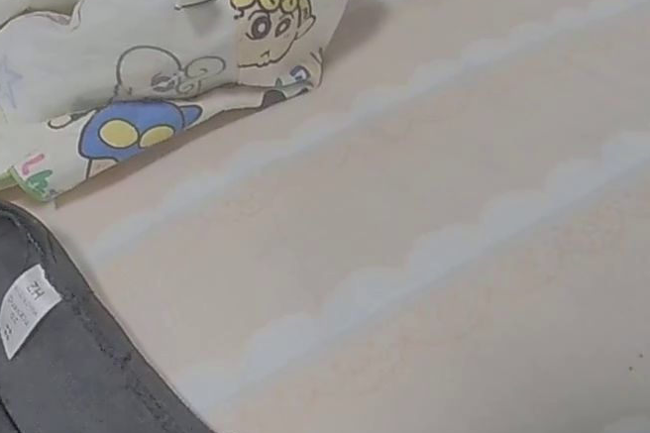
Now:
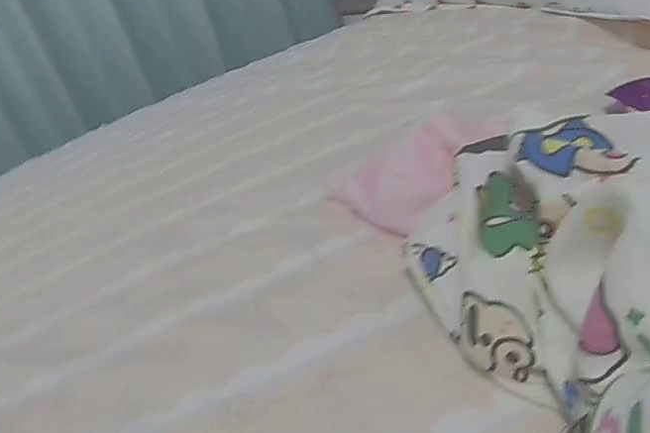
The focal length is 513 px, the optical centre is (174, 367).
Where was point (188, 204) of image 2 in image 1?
out of view
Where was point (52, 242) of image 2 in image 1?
out of view
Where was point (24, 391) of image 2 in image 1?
out of view
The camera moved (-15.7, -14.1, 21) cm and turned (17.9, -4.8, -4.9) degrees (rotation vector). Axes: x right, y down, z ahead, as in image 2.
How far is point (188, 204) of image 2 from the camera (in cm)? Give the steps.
Same point in image 1: out of view, so can't triangulate
Depth by eye: about 43.4 cm
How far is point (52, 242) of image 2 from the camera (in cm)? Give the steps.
Same point in image 1: out of view, so can't triangulate
Depth by eye: about 49.8 cm
